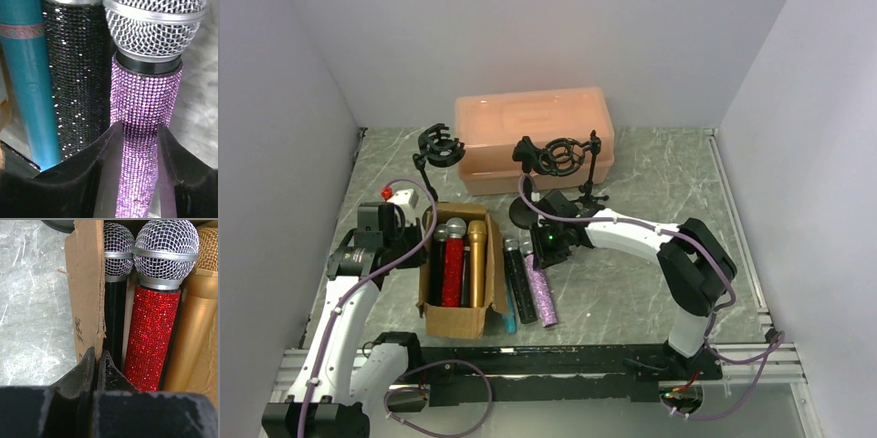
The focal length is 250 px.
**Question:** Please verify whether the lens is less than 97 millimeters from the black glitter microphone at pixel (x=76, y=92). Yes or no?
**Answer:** No

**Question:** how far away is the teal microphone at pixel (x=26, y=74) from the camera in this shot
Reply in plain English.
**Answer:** The camera is separated from the teal microphone at pixel (x=26, y=74) by 184 millimeters.

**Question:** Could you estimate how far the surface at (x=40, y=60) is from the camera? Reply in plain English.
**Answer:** The distance from the camera to the surface at (x=40, y=60) comes out to 177 millimeters.

